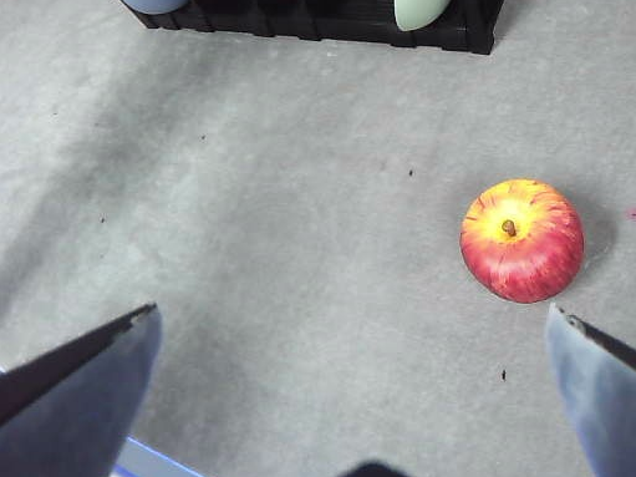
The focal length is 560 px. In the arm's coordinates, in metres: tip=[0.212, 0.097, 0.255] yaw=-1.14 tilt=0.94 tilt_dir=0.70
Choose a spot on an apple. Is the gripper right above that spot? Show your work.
Apple: pixel (522, 238)
Going straight down, the gripper lands at: (499, 449)
Gap right in the picture ≈ 0.032 m
Gap up in the picture ≈ 0.103 m
Picture right, in the arm's axes = (cos(yaw), sin(yaw)) = (cos(-1.14), sin(-1.14)) = (0.418, -0.909)
Picture up, in the arm's axes = (-sin(yaw), cos(yaw)) = (0.909, 0.418)
Move = gap right × picture right + gap up × picture up = 0.032 × (0.418, -0.909) + 0.103 × (0.909, 0.418) = (0.107, 0.014) m
New position = tip + move = (0.212, 0.097) + (0.107, 0.014) = (0.319, 0.111) m
Length of the move = √(0.107² + 0.014²) = 0.108 m
Lined up (within 0.02 m)? 0.108 ≥ 0.02, so no
